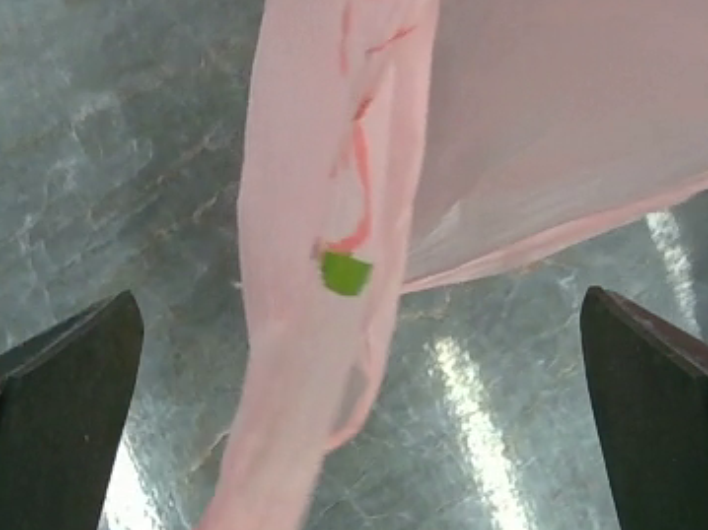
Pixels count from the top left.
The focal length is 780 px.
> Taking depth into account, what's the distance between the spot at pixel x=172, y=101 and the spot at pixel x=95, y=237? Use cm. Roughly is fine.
7 centimeters
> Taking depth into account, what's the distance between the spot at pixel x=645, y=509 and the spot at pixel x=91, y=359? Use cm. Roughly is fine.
9 centimeters
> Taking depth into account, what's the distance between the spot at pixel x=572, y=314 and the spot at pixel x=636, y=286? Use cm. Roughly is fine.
4 centimeters
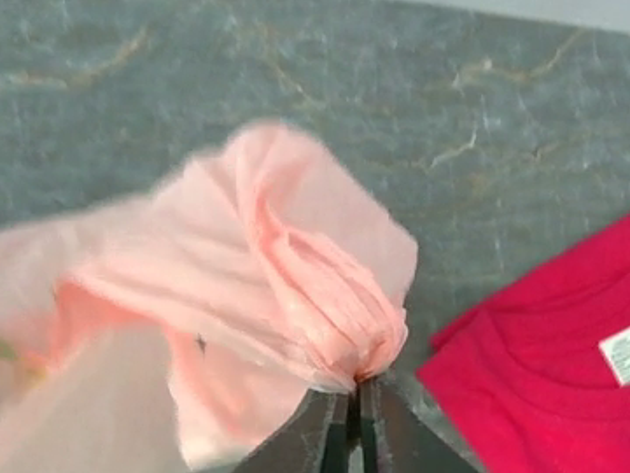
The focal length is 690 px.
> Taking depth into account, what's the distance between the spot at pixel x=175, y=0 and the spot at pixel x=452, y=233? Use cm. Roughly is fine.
30 centimeters
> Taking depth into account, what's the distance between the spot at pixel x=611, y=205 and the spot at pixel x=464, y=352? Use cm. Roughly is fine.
15 centimeters
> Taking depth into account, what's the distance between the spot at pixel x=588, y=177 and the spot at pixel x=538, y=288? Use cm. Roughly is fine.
9 centimeters
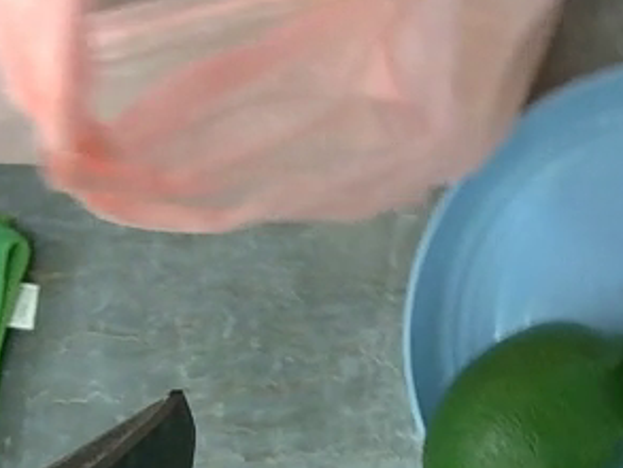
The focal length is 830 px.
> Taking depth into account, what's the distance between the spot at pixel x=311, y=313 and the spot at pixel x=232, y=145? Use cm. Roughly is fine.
16 centimeters
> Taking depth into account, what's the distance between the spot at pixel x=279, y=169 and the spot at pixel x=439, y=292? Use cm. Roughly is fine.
11 centimeters
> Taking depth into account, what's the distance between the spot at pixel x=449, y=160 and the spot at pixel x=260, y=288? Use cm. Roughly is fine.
16 centimeters
